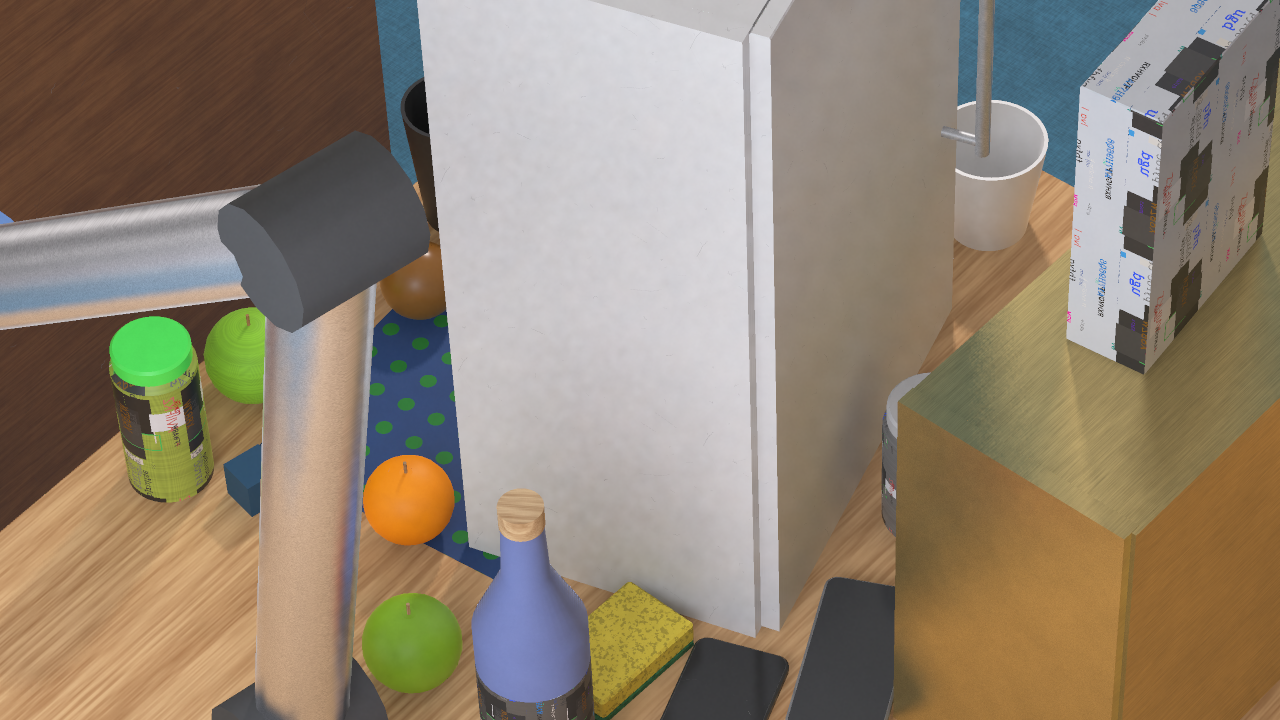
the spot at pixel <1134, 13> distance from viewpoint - 4.70 m
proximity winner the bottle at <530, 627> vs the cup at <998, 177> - the bottle
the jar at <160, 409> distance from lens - 3.10 m
